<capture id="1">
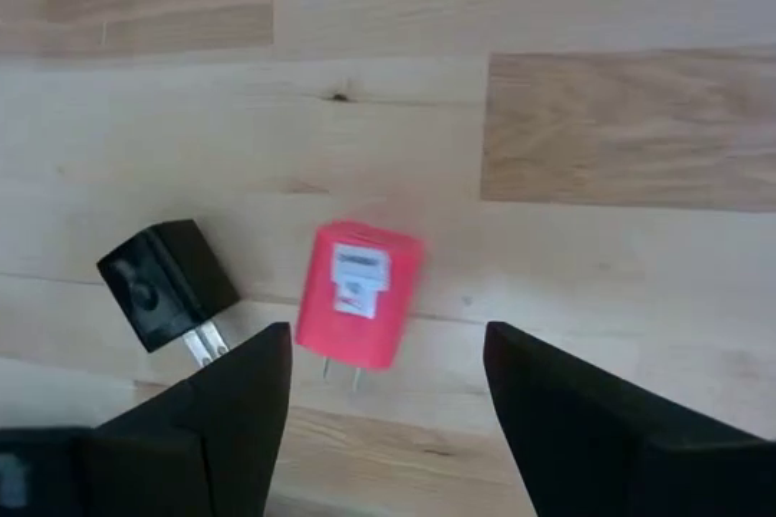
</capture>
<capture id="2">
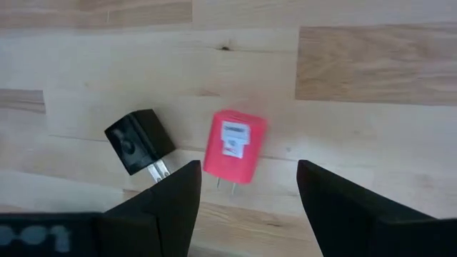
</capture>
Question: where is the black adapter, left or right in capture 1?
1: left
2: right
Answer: 1

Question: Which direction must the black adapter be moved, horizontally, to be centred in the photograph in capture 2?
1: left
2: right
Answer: 2

